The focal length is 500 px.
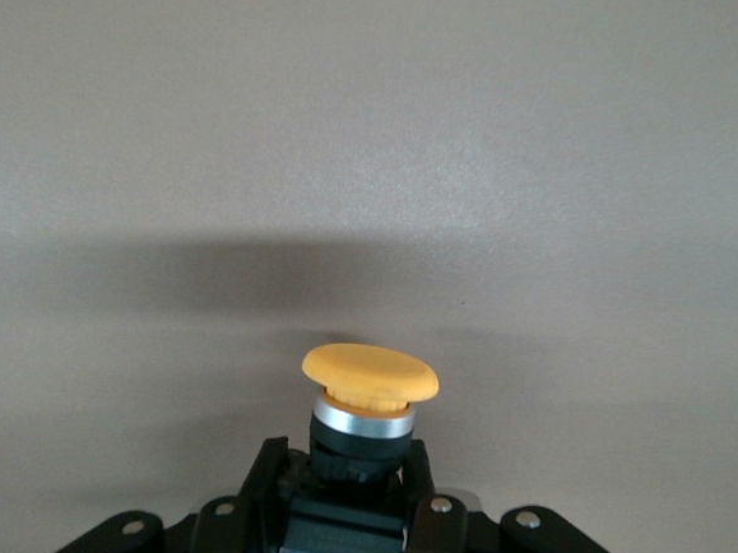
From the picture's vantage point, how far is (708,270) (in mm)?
198

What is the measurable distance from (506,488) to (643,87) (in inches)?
6.74

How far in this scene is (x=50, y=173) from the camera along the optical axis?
0.188m

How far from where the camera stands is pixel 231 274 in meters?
0.193

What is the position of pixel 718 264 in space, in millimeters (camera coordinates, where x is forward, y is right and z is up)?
(198, 143, 5)

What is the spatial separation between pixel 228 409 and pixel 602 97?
0.631ft

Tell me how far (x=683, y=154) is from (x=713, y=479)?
0.454 feet

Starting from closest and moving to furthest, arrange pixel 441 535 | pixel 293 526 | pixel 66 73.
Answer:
pixel 441 535 < pixel 293 526 < pixel 66 73

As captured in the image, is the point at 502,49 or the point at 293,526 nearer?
the point at 293,526

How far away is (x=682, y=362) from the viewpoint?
0.660 feet

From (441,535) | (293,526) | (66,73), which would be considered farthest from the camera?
(66,73)

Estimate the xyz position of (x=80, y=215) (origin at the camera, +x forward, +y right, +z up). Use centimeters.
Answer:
(19.0, -11.0, 2.3)

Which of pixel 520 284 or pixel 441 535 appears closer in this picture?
pixel 441 535

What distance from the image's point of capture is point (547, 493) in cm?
20.4

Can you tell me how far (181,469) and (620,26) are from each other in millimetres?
247

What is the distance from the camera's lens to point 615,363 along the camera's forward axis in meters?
0.200

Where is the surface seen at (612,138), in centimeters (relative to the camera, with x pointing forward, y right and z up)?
(19.3, 9.6, 5.4)

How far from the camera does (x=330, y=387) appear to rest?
0.424 ft

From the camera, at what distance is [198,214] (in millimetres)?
191

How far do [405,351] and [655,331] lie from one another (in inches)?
4.08

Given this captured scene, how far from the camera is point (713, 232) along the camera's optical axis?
0.197 meters

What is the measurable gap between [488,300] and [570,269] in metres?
0.035

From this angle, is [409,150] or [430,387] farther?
[409,150]
